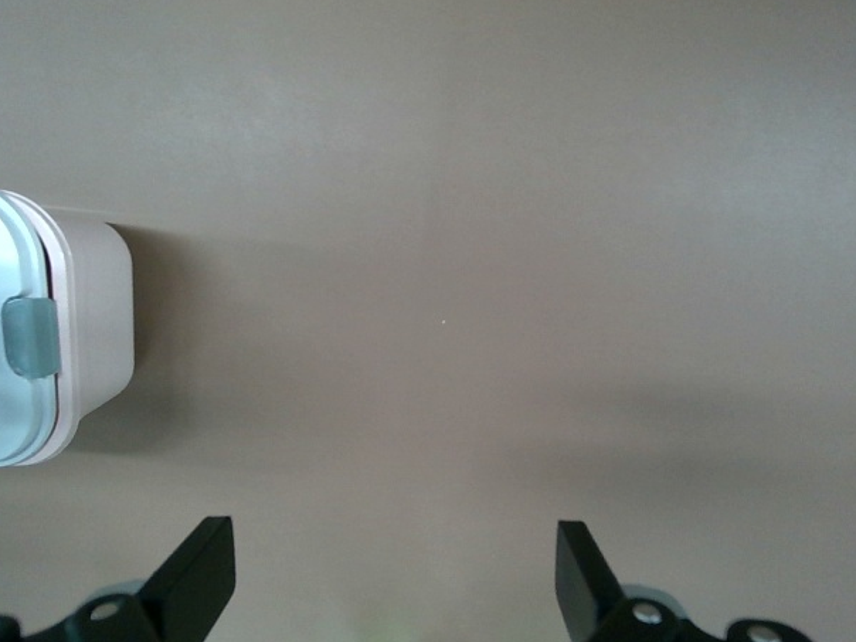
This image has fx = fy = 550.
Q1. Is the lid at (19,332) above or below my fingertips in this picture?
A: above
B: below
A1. A

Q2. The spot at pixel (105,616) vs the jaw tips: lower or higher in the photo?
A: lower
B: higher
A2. A

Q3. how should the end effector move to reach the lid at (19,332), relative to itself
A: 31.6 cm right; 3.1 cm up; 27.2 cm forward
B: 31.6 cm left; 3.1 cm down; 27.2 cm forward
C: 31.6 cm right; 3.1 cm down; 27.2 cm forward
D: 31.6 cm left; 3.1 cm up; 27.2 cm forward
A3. D

